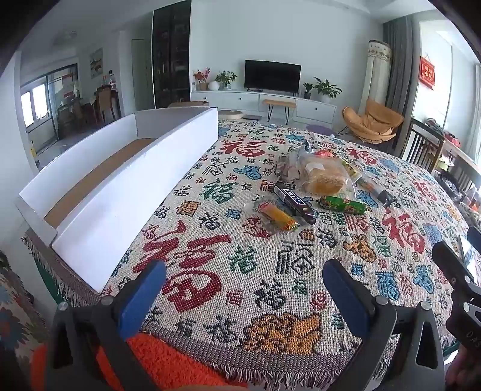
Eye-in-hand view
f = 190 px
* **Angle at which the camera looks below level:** 38 degrees
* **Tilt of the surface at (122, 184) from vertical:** 1 degree
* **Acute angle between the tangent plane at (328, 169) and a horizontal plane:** 8 degrees
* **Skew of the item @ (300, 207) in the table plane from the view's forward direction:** 24 degrees
